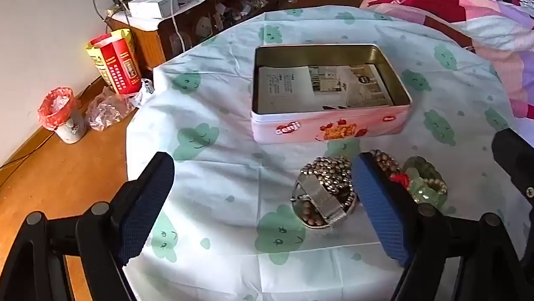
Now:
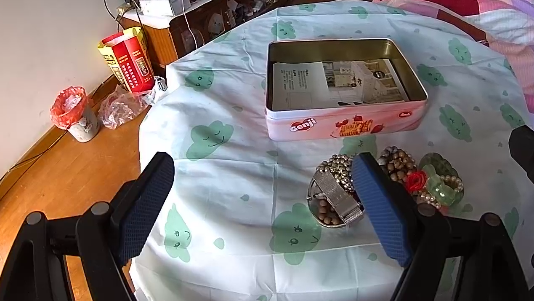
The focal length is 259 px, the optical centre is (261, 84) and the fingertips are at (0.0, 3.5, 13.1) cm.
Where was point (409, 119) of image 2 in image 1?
[392, 123]
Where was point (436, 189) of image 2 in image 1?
[419, 191]
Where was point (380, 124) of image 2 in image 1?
[364, 128]
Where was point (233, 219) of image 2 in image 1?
[219, 220]
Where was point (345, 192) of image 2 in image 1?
[329, 194]
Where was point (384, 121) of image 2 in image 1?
[368, 125]
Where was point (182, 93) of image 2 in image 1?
[169, 96]
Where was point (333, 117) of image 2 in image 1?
[317, 120]
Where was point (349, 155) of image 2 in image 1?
[333, 158]
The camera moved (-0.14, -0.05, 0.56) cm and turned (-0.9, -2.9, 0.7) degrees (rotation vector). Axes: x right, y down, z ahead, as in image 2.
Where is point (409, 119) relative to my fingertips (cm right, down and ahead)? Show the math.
Match in image 1: (392, 123)
Lens distortion: too large to triangulate
Depth by eye: about 27.4 cm
Right of the camera: about 17.7 cm
Down from the camera: about 4.2 cm
Offset = (right, down, depth) - fingertips = (17.7, 4.2, 27.4) - (0.0, 3.5, 13.1) = (17.7, 0.7, 14.3) cm
Would the fingertips close on that exact spot? no
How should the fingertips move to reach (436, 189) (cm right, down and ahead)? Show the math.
Match in image 1: (419, 191)
Lens distortion: too large to triangulate
Depth by eye: about 19.1 cm
Right of the camera: about 16.6 cm
Down from the camera: about 10.0 cm
Offset = (right, down, depth) - fingertips = (16.6, 10.0, 19.1) - (0.0, 3.5, 13.1) = (16.6, 6.5, 6.0) cm
Would the fingertips close on that exact spot? no
